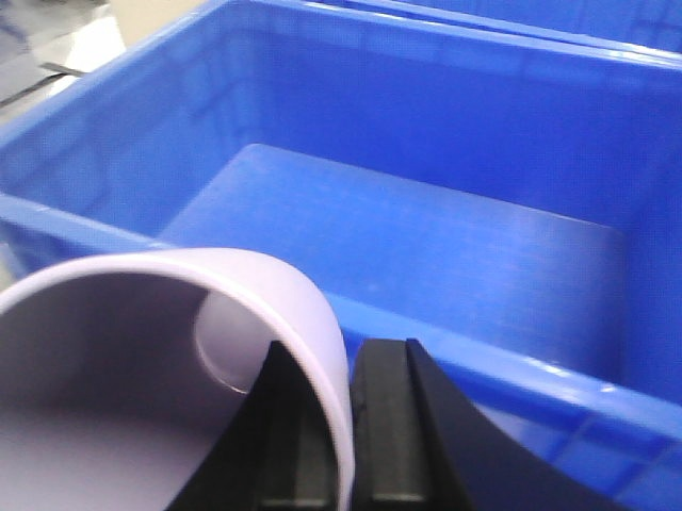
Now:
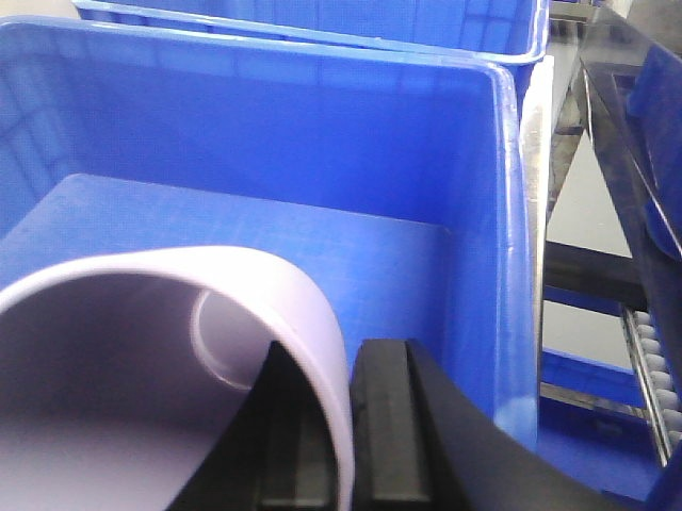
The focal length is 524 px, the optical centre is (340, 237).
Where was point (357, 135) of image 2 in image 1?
[547, 129]
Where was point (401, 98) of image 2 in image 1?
[606, 96]
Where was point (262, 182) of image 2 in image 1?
[434, 167]
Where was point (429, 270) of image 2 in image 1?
[604, 271]
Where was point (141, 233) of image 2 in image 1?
[318, 204]
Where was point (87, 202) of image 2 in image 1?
[268, 170]
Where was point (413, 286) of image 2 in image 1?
[588, 284]
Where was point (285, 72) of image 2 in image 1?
[488, 62]
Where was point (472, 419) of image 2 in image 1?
on the gripper
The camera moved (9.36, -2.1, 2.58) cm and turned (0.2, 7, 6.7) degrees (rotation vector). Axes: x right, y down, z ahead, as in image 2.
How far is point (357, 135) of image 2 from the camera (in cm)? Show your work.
Same point in image 1: (547, 129)
Lens distortion: small
Without the rotation = (547, 129) rotated by (-0.2, -7, -6.7) degrees = (463, 116)
Disparity in x = 463 - 357 = 106 px
Pixels from centre = 463 - 340 = 123 px
Depth = (focal length * move right - pixels from centre * move ahead) / disparity = (524 * 9.36 - 123 * 2.58) / 106 = (4904.64 - 317.34) / 106 = 4587.3 / 106 = 43.3 cm
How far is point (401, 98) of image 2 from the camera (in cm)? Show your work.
Same point in image 1: (606, 96)
Lens distortion: small
Without the rotation = (606, 96) rotated by (-0.2, -7, -6.7) degrees = (513, 80)
Disparity in x = 513 - 401 = 112 px
Pixels from centre = 513 - 340 = 173 px
Depth = (focal length * move right - pixels from centre * move ahead) / disparity = (524 * 9.36 - 173 * 2.58) / 112 = (4904.64 - 446.34) / 112 = 4458.3 / 112 = 39.8 cm
